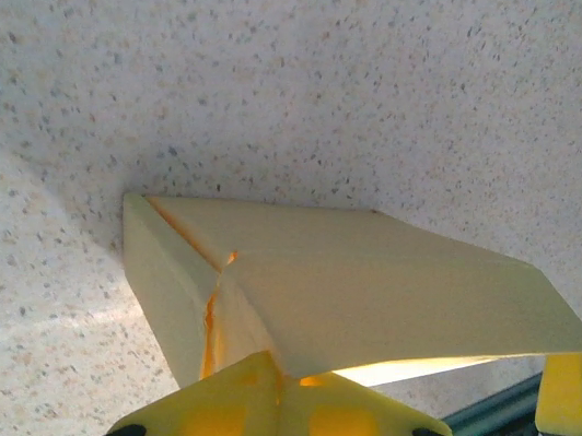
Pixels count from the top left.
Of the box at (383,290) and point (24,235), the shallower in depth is the box at (383,290).
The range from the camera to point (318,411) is 7 centimeters.
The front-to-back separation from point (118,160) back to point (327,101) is 4 centimeters.
